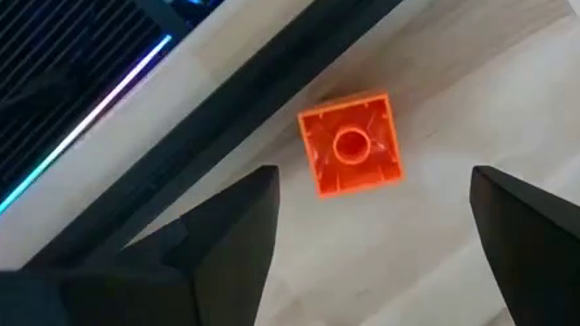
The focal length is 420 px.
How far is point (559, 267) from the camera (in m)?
0.070
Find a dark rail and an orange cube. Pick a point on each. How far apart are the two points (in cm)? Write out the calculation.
Dark rail: at (308, 25), depth: about 14.6 cm
Orange cube: at (351, 142), depth: about 15.1 cm
Gap across the image: about 4.3 cm
Depth gap = 15.1 - 14.6 = 0.5 cm
Total distance = sqrt(gap across the image^2 + depth gap^2) = sqrt(4.3^2 + 0.5^2) = 4.3 cm
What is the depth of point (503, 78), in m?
0.166
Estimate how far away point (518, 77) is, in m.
0.166
